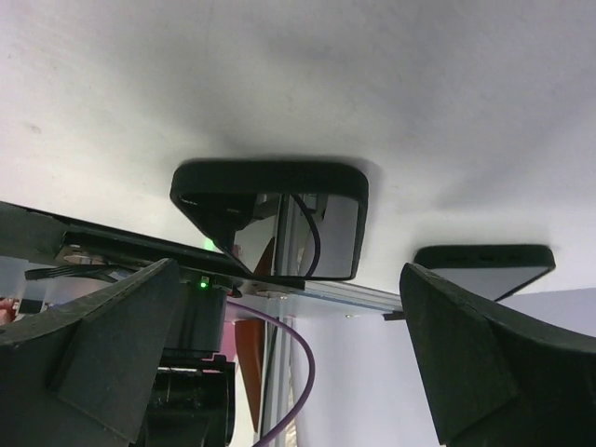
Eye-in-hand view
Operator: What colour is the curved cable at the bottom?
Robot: The curved cable is purple.
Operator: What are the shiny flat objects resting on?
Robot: A plain, pale tabletop
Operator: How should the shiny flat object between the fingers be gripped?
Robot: Grip it gently by its opposite edges to avoid scratching or smudging the shiny face.
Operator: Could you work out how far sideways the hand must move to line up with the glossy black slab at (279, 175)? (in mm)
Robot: Left: 3 mm.
